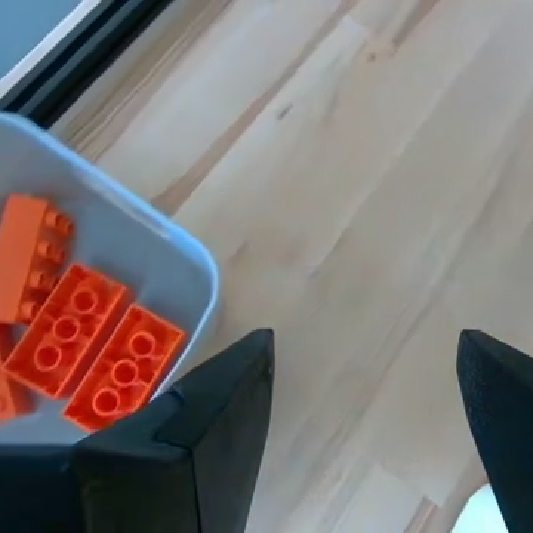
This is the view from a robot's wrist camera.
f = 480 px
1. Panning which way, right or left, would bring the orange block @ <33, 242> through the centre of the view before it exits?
left
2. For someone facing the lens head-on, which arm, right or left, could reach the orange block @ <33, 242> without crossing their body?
right
